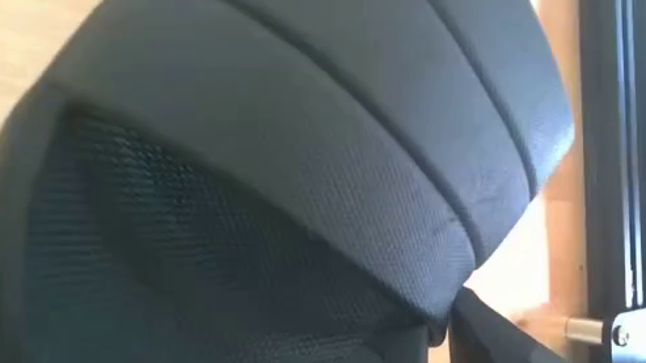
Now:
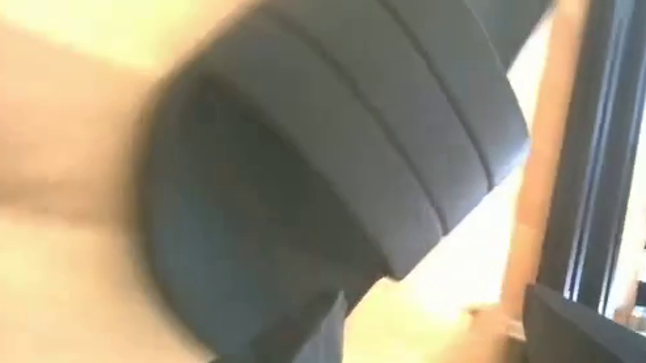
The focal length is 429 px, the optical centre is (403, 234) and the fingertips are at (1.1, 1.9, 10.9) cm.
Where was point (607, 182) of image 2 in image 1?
[645, 124]
